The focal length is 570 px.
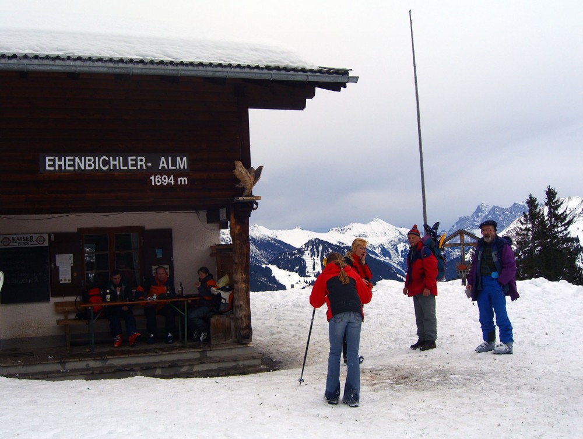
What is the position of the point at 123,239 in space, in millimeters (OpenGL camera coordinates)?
(-3301, -402, -11289)

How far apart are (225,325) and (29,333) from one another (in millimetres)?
3672

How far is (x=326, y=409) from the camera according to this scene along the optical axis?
588 cm

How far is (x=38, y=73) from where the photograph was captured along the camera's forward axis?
8.69 metres

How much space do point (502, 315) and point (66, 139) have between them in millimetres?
6912

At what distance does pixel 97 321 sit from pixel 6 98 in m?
4.38

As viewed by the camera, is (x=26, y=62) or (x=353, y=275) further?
(x=26, y=62)

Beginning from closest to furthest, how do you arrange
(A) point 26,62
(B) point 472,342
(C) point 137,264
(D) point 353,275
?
1. (D) point 353,275
2. (A) point 26,62
3. (B) point 472,342
4. (C) point 137,264

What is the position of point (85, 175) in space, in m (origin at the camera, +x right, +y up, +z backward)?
(-3.17, 0.68, -8.81)

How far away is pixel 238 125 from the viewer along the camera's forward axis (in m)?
9.61

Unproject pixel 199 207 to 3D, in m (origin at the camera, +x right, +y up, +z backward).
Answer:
(-1.73, 0.22, -10.81)

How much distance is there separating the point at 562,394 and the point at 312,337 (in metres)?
6.58

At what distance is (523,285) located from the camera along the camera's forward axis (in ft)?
43.5

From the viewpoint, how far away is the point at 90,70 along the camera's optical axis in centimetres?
801

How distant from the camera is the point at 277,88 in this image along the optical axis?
1008 cm

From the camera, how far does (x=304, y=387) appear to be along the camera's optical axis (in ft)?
22.5

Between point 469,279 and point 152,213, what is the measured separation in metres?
6.20

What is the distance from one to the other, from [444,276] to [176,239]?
537 cm

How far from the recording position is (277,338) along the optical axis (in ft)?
41.1

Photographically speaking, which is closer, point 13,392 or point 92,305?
point 13,392

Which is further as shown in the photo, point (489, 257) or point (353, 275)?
point (489, 257)

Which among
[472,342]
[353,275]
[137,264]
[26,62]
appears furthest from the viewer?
[137,264]

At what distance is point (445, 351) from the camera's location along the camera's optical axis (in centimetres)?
870
